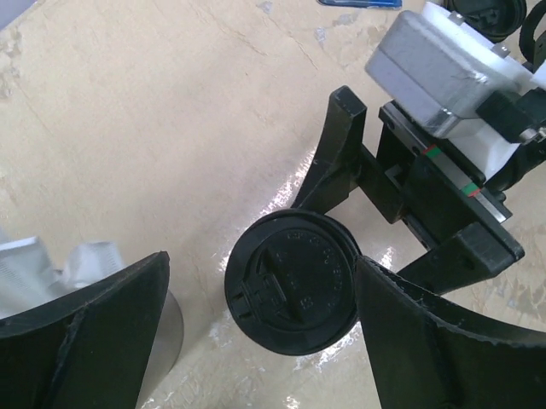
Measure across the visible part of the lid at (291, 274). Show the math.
Actual span ≈ 8.4 cm
Edges: (289, 354), (294, 210)
Span in the image = √((294 − 289)² + (354 − 210)²) = 144 px
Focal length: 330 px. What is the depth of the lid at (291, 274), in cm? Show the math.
Distance from the camera = focal length × actual span / span in the image = 330 × 8.4 / 144 = 19.2 cm
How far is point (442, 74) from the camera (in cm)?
10.5
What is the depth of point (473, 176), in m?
0.148
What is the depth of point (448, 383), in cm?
6.9
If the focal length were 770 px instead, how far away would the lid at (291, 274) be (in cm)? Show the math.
Distance from the camera = focal length × actual span / span in the image = 770 × 8.4 / 144 = 44.9 cm
